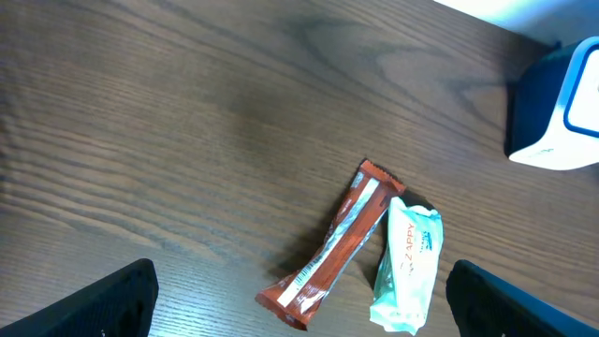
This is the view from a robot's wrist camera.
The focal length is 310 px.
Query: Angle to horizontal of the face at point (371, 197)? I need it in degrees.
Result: 27
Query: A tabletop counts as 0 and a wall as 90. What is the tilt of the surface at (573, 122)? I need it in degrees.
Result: 15
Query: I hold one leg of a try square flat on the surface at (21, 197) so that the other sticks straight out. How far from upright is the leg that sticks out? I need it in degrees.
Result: 0
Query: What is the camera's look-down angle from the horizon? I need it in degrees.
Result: 77
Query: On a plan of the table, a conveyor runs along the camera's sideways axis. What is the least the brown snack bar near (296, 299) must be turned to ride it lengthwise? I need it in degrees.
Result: 48
